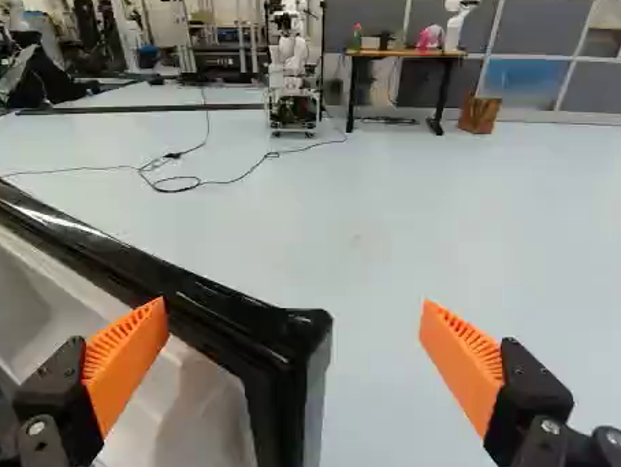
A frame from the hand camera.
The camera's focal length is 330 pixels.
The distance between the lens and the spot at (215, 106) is 167 inches.
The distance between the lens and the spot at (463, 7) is 110 inches.
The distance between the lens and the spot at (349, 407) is 36 inches.
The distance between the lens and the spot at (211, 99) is 180 inches.
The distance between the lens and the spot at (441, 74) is 137 inches.
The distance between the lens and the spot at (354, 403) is 37 inches.
